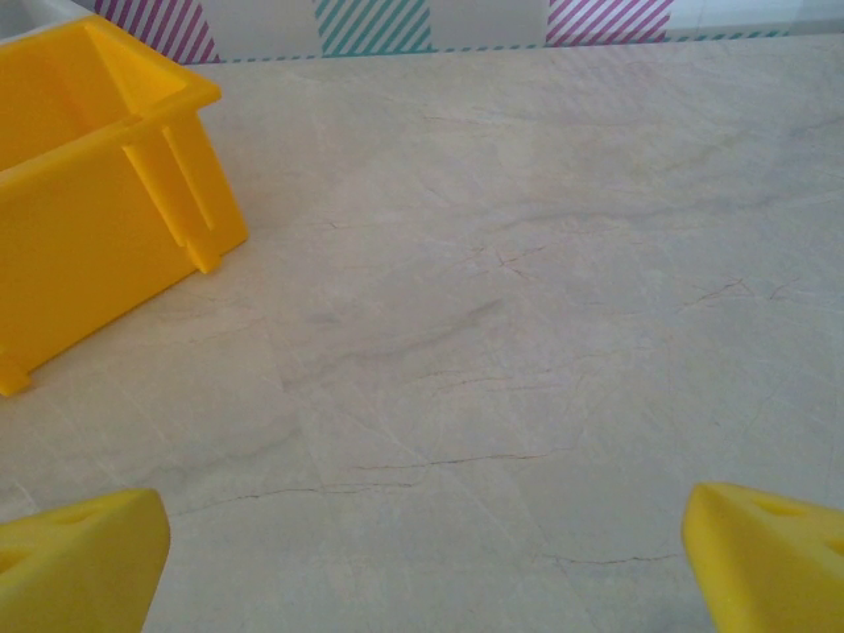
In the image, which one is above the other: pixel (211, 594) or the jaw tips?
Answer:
The jaw tips
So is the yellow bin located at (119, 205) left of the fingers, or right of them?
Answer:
Left
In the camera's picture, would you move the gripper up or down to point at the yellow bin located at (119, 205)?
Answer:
Up
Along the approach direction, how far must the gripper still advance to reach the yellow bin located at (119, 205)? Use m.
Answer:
~0.128 metres
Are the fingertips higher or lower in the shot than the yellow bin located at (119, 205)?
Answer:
Lower
